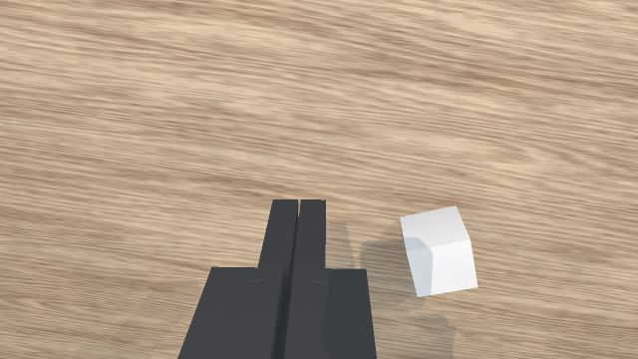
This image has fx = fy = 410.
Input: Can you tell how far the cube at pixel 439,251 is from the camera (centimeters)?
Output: Around 21.2 cm
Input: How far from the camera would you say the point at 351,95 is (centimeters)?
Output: Around 20.9 cm
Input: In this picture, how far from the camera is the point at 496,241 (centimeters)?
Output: Around 24.5 cm
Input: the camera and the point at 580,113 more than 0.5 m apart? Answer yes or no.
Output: No
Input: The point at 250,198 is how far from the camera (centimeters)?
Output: Around 24.2 cm
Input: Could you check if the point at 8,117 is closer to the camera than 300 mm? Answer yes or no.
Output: Yes
